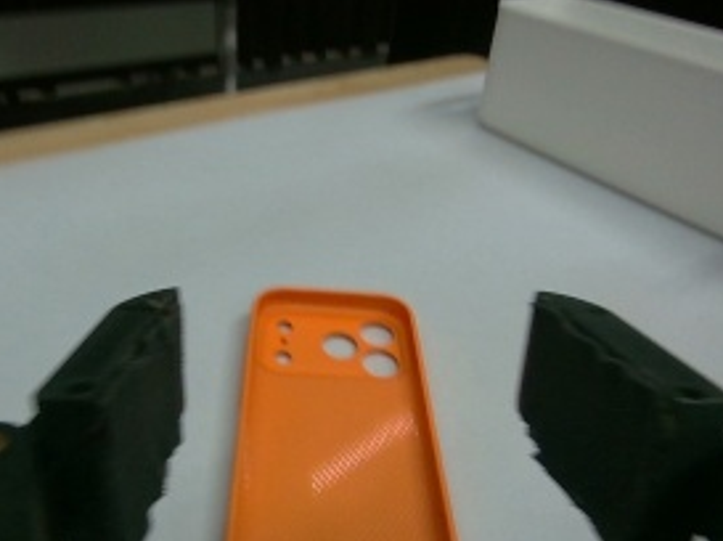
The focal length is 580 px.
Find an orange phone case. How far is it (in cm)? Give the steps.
Position in the image: (342, 454)
Endpoints: (234, 460), (438, 460)
Span in the image = 438 - 234 = 204 px
Actual span ≈ 7.6 cm
Distance = focal length × actual span / span in the image = 580 × 7.6 / 204 = 21.6 cm
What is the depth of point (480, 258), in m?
0.334
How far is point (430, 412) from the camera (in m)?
0.230
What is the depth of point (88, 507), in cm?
7.2
